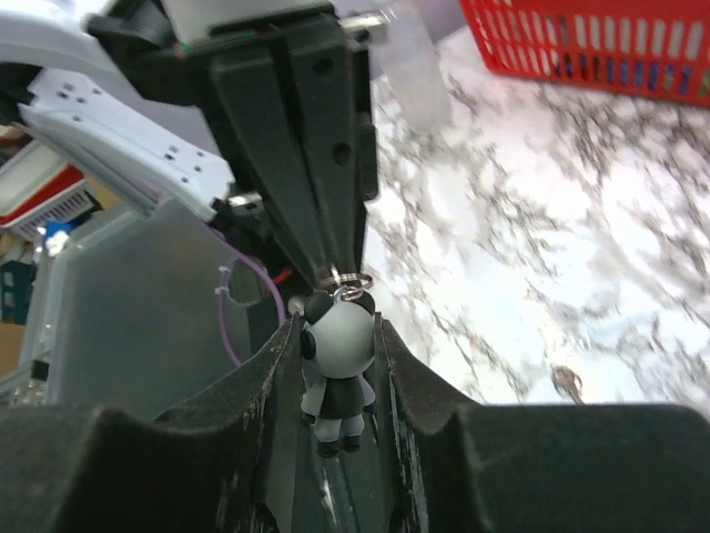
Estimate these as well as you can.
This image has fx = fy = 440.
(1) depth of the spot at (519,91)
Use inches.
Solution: The spot at (519,91) has a depth from the camera of 22.4 in.
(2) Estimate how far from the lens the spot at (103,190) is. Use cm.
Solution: Looking through the camera, the spot at (103,190) is about 183.9 cm away.
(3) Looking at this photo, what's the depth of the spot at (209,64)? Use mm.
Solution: In camera coordinates, the spot at (209,64) has a depth of 156 mm.
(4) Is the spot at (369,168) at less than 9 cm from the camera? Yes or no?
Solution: No.
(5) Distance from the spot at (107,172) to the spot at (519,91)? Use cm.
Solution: The distance of the spot at (519,91) from the spot at (107,172) is about 64.6 cm.
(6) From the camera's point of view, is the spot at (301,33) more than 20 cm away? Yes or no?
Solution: No.
